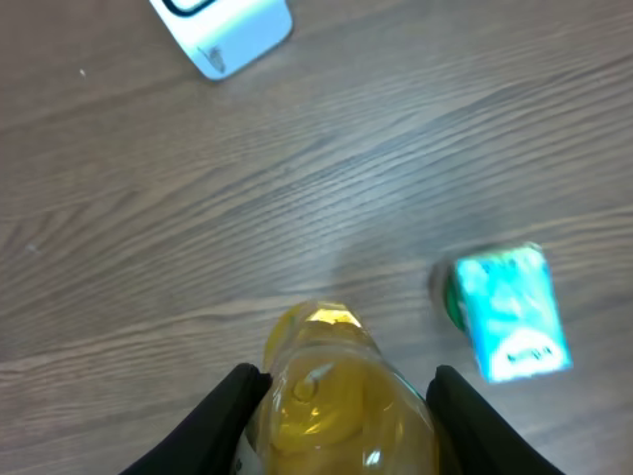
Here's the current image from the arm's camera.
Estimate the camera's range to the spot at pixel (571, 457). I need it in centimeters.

34.4

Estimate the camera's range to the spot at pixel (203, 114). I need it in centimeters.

39.1

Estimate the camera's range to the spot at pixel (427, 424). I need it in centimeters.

7.7

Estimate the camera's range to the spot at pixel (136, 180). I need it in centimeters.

39.7

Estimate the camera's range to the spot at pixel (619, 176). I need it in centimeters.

34.3

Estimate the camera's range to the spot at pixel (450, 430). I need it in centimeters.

7.7

